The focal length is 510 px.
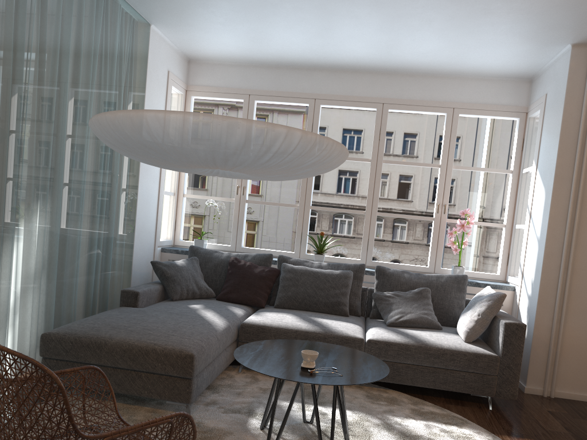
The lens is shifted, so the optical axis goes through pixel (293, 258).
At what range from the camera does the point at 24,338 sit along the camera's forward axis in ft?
10.4

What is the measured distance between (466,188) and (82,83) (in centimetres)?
5569

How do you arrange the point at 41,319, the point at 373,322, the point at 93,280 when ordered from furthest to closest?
the point at 373,322, the point at 93,280, the point at 41,319

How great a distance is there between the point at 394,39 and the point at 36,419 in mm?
3859

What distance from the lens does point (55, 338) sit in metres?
3.00

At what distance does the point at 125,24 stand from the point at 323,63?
6.28ft

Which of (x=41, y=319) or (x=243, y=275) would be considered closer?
(x=41, y=319)

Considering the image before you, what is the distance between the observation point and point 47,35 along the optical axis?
10.1 feet

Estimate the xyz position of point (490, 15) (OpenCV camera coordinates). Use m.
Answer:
(1.39, -1.71, 3.57)

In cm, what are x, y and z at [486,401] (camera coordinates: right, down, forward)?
(146, 108, 382)

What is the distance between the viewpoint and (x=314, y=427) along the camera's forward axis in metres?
3.00

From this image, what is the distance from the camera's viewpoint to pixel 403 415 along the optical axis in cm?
334

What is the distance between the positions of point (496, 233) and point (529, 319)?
50772 mm

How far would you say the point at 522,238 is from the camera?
2493 cm

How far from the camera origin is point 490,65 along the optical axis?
15.0 feet

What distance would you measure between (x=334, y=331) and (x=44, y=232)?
2112mm

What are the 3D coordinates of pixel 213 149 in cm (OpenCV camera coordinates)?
(-38, -51, 239)

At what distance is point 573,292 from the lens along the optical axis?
4048 mm

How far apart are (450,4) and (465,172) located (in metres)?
55.1

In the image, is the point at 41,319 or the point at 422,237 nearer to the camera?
the point at 41,319

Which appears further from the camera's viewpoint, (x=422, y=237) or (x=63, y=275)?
(x=422, y=237)

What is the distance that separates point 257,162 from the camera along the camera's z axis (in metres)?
2.52

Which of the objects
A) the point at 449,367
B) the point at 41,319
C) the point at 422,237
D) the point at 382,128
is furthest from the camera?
the point at 422,237
